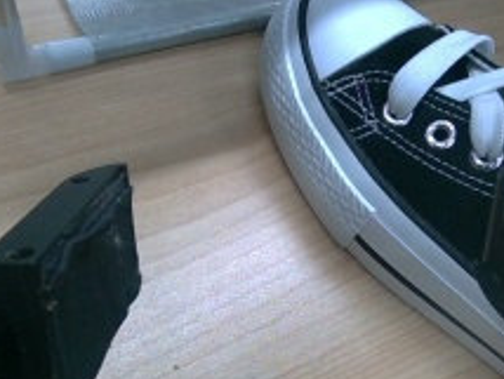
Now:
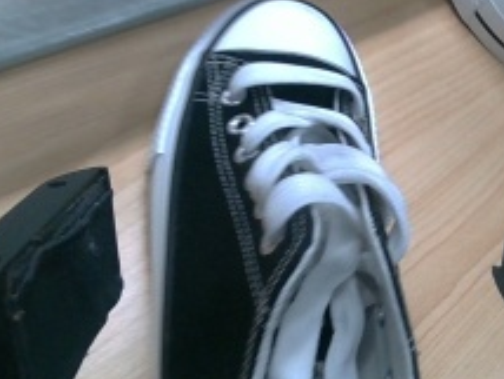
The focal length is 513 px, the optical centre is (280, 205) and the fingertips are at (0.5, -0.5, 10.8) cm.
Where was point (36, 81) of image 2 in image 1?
[216, 57]
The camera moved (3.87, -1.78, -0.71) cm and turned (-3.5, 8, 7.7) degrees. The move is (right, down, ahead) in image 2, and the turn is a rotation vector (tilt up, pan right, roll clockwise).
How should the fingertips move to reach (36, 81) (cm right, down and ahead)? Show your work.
Same point in image 1: (216, 57)
Lens distortion: small
Without the rotation = (216, 57) rotated by (3.5, -8, -7.7) degrees = (117, 33)
Shift in x = 117 - 36 = 81 px
Pixels from centre = 117 - 280 = -163 px
Depth = (focal length × move right - pixels from centre × move ahead) / shift = (513 × 3.87 - (-163) × (-0.71)) / 81 = (1985.31 - 115.73) / 81 = 1869.58 / 81 = 23.1 cm
Right of the camera = (x - centre x) × depth / focal length = (36 - 280) × 23.1 / 513 = -11.0 cm
Down from the camera = (y - centre y) × depth / focal length = (81 - 205) × 23.1 / 513 = -5.6 cm
Offset = (right, down, depth) - fingertips = (-11.0, -5.6, 23.1) - (0.5, -0.5, 10.8) = (-11.5, -5.1, 12.3) cm
Between the fingers? no
